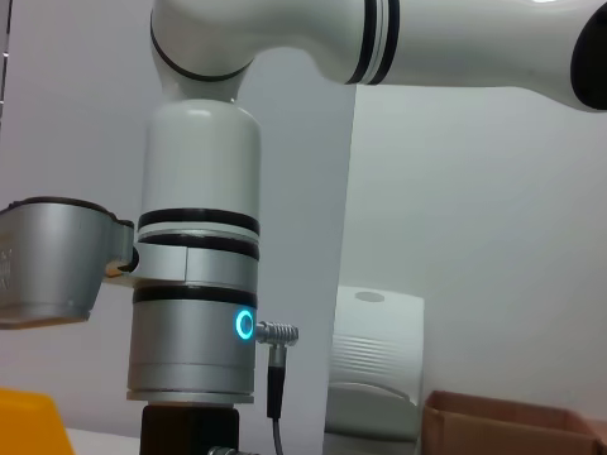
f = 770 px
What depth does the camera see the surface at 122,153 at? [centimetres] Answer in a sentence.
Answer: The estimated depth of the surface at 122,153 from the camera is 86.5 cm.
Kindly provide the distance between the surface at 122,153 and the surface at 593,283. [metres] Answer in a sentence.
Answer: Taking depth into account, the surface at 122,153 and the surface at 593,283 are 2.307 m apart.
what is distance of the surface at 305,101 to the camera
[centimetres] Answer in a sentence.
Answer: In this image, the depth of the surface at 305,101 is roughly 85.1 cm.
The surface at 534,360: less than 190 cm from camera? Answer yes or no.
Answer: No
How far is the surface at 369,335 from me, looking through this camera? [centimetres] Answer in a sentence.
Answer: In camera coordinates, the surface at 369,335 has a depth of 271.7 cm.
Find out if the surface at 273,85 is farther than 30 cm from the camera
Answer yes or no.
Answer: Yes
